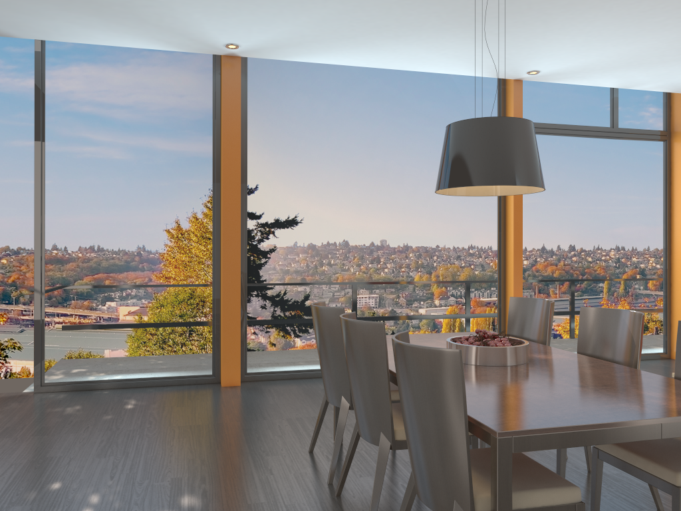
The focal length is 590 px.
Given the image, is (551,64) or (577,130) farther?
(577,130)

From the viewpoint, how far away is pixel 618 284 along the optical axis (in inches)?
273

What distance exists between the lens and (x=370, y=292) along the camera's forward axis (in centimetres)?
617

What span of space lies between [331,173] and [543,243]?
8.43ft

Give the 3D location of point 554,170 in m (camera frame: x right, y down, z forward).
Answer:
(2.45, -0.92, 6.73)

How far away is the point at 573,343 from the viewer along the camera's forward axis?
22.3 feet

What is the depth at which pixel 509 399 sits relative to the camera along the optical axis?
2279 mm

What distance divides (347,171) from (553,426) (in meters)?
4.45

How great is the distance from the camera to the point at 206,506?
2.96 metres

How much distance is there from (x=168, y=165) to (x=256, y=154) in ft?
2.80

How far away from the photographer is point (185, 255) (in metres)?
5.70

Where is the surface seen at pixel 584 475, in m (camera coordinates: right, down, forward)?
(1.40, 1.29, 3.38)

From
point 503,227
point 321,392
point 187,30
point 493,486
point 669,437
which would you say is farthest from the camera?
point 503,227

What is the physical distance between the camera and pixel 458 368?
190cm

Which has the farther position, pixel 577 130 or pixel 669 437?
pixel 577 130

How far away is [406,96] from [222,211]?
2317 mm

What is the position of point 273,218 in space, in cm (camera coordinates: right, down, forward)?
(-67, -32, 591)

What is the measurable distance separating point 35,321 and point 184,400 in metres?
1.58

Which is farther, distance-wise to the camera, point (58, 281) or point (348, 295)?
point (348, 295)

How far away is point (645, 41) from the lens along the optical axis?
5230mm

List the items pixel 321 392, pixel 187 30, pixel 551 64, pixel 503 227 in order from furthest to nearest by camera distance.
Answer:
pixel 503 227 → pixel 551 64 → pixel 321 392 → pixel 187 30

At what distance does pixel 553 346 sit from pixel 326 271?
2803 millimetres

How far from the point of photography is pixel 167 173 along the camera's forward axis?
5657 mm
